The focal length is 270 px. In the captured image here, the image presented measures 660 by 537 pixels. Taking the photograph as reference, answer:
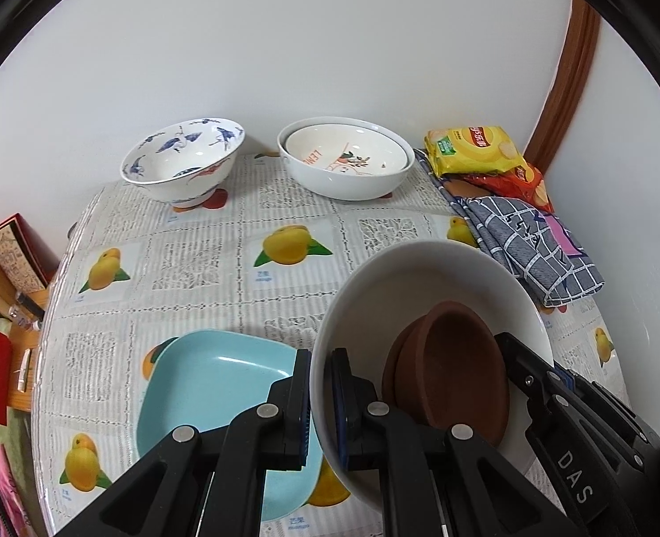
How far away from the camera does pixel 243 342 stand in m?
0.202

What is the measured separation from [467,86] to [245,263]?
1.704ft

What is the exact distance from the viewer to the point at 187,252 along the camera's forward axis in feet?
0.954

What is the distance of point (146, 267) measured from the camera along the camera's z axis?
271 millimetres

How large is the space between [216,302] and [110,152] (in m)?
0.377

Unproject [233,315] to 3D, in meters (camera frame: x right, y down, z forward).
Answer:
(-0.094, 0.046, 0.251)

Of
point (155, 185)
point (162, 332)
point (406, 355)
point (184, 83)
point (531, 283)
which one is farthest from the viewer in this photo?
point (184, 83)

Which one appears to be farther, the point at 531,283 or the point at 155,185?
the point at 531,283

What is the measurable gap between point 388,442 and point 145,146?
0.452 m

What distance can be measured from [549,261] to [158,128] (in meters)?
0.662

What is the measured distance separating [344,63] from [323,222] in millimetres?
279

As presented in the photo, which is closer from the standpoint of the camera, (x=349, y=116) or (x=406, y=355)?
(x=406, y=355)

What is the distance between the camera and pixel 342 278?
29.2cm

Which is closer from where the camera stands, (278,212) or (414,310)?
(414,310)

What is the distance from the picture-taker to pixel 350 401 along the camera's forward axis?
0.076 metres

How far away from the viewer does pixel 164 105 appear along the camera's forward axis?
1.053 ft

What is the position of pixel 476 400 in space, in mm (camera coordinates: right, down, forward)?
(72, 62, 107)

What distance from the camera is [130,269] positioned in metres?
0.266

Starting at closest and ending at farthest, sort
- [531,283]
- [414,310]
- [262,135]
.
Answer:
[414,310], [531,283], [262,135]

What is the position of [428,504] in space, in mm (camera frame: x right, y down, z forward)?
(22, 49, 38)

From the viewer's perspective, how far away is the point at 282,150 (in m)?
0.323

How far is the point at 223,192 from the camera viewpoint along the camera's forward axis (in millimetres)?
367

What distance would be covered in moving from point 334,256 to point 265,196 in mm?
137
